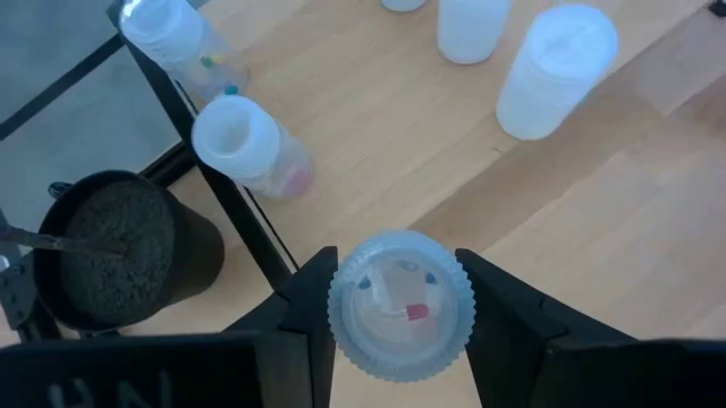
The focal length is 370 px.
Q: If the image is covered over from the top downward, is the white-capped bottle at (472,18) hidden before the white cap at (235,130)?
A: yes
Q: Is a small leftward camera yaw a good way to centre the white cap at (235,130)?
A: yes
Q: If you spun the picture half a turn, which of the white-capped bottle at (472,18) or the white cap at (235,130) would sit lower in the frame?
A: the white-capped bottle
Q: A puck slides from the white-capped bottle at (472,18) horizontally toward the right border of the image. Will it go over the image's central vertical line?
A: no
